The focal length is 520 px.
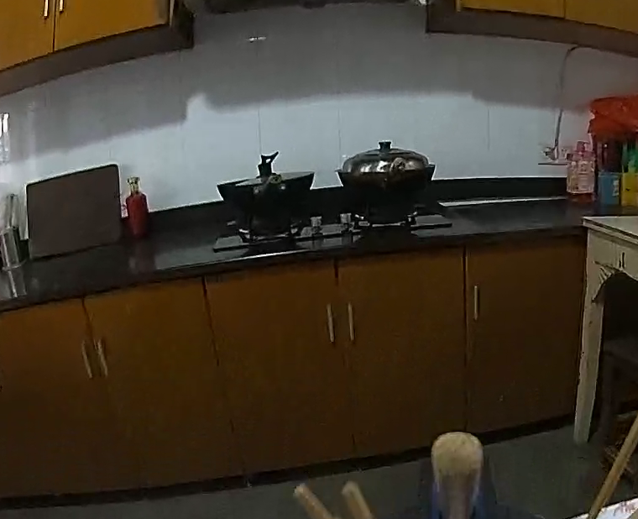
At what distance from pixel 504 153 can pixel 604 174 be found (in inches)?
16.93

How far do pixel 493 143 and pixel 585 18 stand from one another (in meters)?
0.653

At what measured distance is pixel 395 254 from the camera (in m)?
1.482

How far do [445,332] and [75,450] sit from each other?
1.302 m

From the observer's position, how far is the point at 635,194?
5.954 feet

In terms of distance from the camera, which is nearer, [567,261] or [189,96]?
[567,261]

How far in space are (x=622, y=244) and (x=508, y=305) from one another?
1.380 ft

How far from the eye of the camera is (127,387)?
1501 mm

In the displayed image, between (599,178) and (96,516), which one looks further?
(599,178)

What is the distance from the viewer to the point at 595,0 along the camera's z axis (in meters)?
1.525

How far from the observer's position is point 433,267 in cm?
149.6

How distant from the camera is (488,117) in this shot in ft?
6.490

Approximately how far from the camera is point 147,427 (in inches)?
60.57

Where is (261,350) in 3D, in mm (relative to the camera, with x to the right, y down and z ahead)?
(-175, 262, 1514)

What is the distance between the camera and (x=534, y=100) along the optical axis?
1972mm

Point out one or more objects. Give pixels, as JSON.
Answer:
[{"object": "wooden chopstick", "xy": [456, 465]}]

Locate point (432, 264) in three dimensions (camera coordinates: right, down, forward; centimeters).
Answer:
(33.3, 1.4, 149.6)
